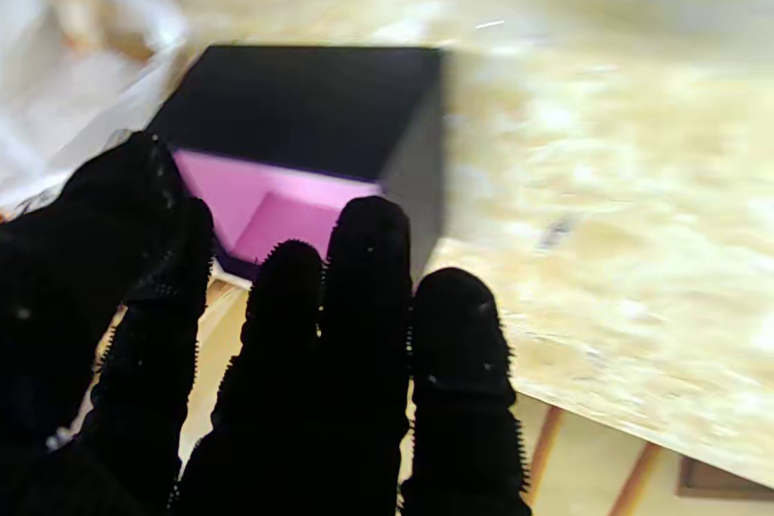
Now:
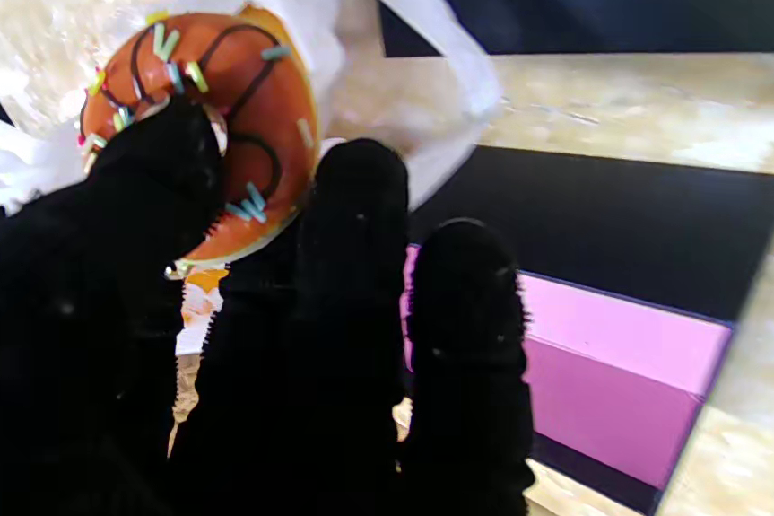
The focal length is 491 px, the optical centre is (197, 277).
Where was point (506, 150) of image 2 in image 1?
[255, 46]
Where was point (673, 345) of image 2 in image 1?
hidden
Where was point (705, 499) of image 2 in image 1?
hidden
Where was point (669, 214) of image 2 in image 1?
[359, 94]
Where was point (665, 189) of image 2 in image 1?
[360, 72]
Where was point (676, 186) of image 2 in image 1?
[368, 67]
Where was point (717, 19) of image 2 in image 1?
out of view
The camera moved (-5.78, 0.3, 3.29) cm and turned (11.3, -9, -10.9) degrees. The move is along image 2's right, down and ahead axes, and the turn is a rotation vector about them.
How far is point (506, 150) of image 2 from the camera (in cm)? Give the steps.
Match in image 1: (255, 46)
Lens distortion: small
Without the rotation = (255, 46) rotated by (-11.3, 9, 10.9) degrees = (361, 171)
Disparity in x = 361 − 506 = -145 px
Pixels from centre = 361 − 197 = 164 px
Depth = (focal length × move right − pixels from centre × move ahead) / disparity = (491 × (-5.78) − 164 × 3.29) / (-145) = (-2837.98 − 539.56) / (-145) = -3377.54 / (-145) = 23.3 cm
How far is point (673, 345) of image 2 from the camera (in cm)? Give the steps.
Match in image 1: hidden, so can't triangulate
Estimated depth ≈ 23.0 cm
